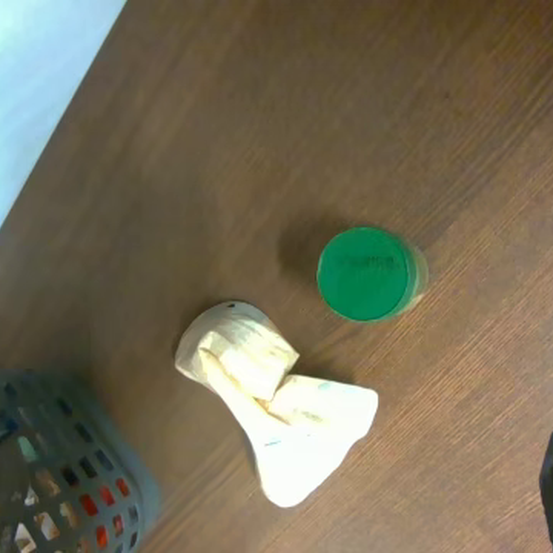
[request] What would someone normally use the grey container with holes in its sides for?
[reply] It is normally used for holding and carrying small items.
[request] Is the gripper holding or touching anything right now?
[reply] No, it doesn't appear to be holding or touching anything.
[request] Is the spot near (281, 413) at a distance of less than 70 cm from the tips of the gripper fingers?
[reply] yes
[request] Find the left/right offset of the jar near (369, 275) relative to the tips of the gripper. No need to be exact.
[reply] It's 5 cm to the right.
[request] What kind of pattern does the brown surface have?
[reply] Streaky wood grain
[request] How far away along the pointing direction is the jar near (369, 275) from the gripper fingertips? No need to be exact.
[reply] Looks like 24 cm.
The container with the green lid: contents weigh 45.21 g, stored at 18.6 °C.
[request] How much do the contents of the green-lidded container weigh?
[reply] 45.21 g
